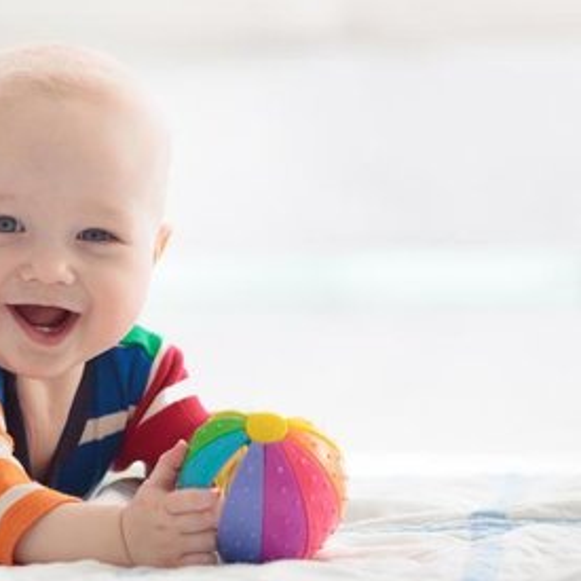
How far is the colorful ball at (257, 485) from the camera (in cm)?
194.2
